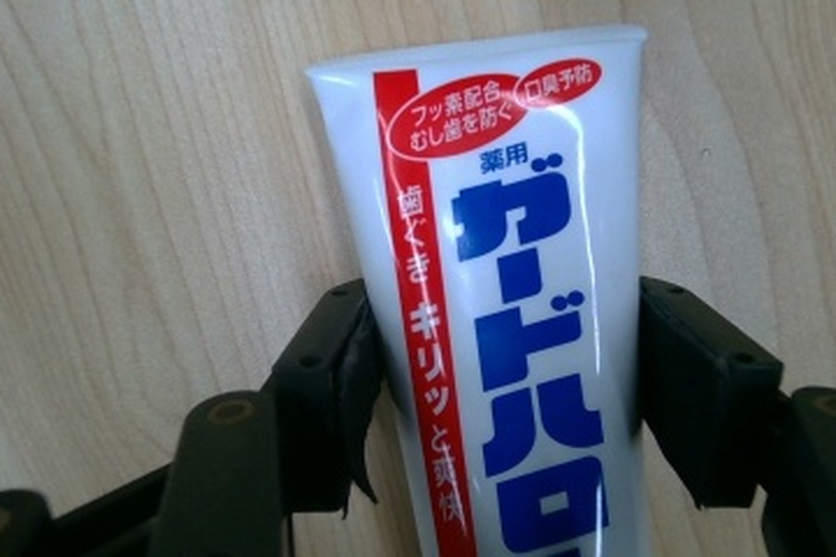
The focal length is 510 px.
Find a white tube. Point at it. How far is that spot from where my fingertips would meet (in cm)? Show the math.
Where the fingertips would meet: pixel (498, 307), depth ≈ 11.2 cm
White tube: pixel (514, 288), depth ≈ 7.3 cm
Ahead = object depth - fingertip depth = 7.3 - 11.2 = -3.9 cm
Right of the fingertips ≈ -0.1 cm
Down from the fingertips ≈ -0.5 cm
Total distance = √(ahead² + right² + down²) = √((-3.9)² + (-0.1)² + (-0.5)²) = 3.9 cm
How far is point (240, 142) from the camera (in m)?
0.100
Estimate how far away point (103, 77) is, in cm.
9.7
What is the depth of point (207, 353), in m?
0.106
